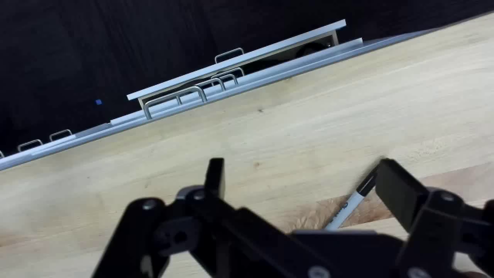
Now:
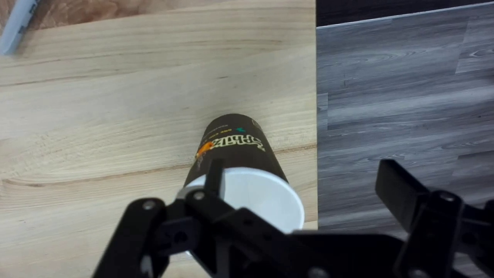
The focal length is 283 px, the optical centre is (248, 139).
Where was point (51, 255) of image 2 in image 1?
out of view
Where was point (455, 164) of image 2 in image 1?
out of view
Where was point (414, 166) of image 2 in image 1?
out of view
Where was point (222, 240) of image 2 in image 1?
on the gripper
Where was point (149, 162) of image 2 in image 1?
out of view
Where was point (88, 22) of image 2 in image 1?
[370, 222]
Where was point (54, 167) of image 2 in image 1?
out of view
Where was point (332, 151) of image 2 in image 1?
hidden
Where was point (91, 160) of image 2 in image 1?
out of view
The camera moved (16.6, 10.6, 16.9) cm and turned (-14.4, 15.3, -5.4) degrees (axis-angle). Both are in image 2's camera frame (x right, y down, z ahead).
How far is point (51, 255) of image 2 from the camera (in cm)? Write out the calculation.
Match in image 1: out of view, so can't triangulate
Depth ~ 34.2 cm
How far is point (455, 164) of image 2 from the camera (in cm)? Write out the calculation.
Match in image 1: out of view, so can't triangulate
Depth ~ 149.6 cm
